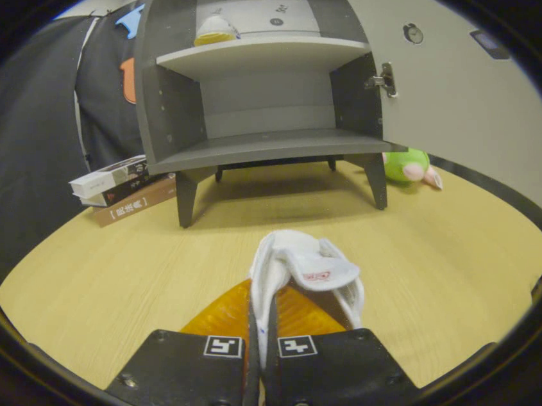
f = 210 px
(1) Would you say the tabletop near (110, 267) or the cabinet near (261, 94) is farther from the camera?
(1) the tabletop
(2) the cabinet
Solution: (2)
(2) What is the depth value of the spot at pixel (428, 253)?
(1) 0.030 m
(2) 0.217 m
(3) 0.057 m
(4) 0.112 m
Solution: (2)
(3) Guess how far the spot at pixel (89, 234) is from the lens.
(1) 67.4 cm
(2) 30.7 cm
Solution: (2)
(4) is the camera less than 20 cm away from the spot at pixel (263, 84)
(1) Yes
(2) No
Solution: (2)
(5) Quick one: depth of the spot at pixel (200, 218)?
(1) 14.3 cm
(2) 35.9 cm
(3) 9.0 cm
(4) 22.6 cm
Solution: (2)
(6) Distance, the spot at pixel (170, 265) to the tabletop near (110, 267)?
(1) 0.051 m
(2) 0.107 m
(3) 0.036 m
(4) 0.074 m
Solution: (2)
